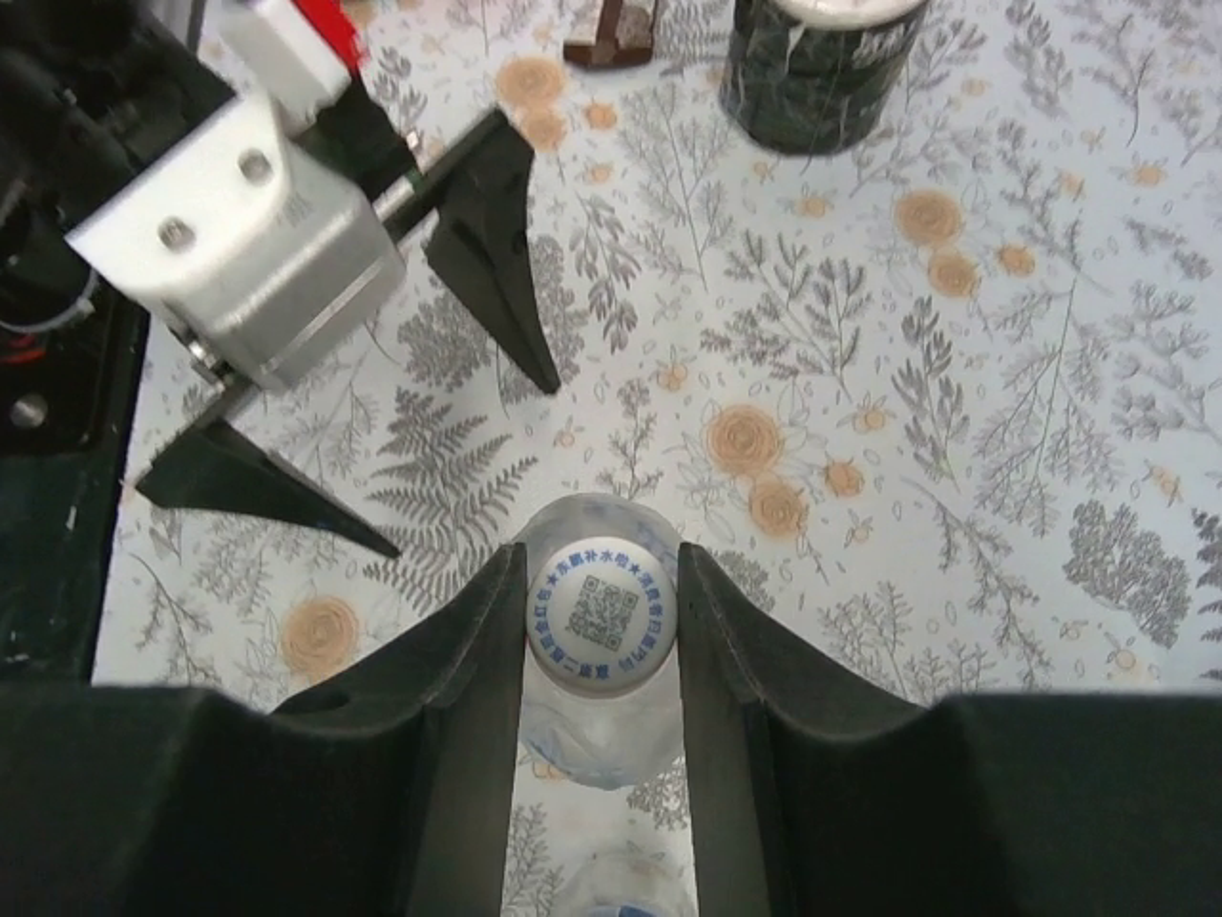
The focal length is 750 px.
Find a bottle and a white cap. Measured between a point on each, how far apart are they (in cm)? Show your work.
Bottle: pixel (600, 677), depth ≈ 12.7 cm
White cap: pixel (600, 602), depth ≈ 13.1 cm
Difference in the image plane ≈ 1.2 cm
Depth difference = 13.1 − 12.7 = 0.4 cm
Total distance = √(difference in the image plane² + depth difference²) = √(1.2² + 0.4²) = 1.3 cm
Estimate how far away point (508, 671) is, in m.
0.09
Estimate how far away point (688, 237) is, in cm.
44.2
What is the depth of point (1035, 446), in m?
0.39
